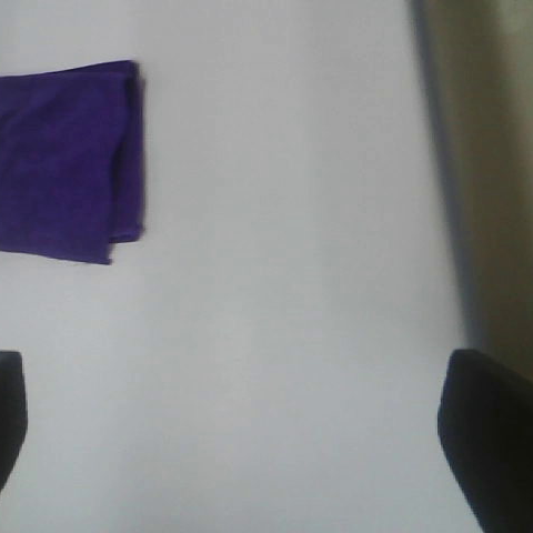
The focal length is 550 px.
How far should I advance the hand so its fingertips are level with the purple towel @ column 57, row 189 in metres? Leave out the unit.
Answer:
0.365
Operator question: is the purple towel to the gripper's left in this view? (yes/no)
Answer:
yes
